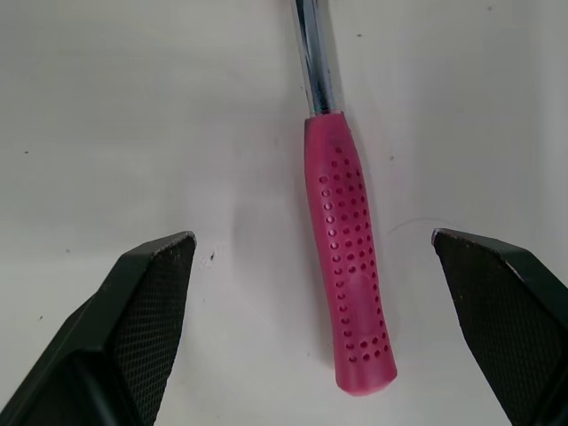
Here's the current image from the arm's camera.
Q1. What distance is point [379, 44] from the camera at, in centimetres?
A1. Its depth is about 12.4 cm.

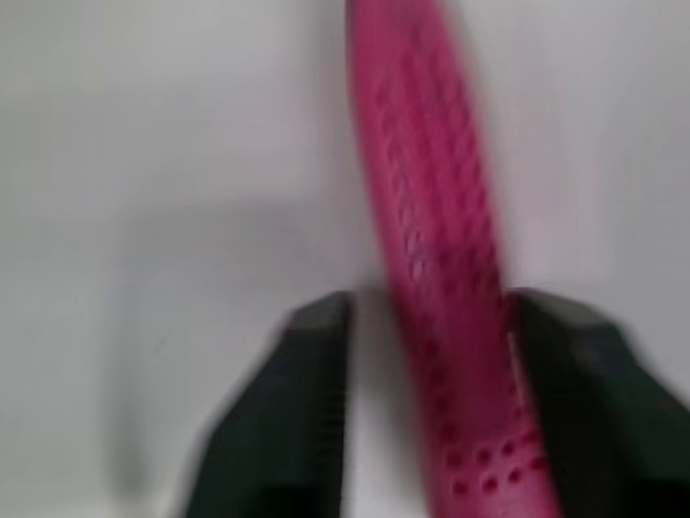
Q2. What distance is point [522, 99] from the camera at, in centimetres?
A2. Its depth is about 10.2 cm.

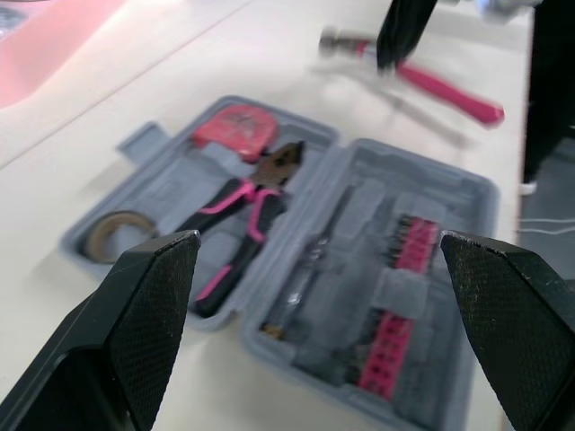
Q3. What distance is point [101, 217] from the camera at, in centimetres?
A3. Its depth is about 23.6 cm.

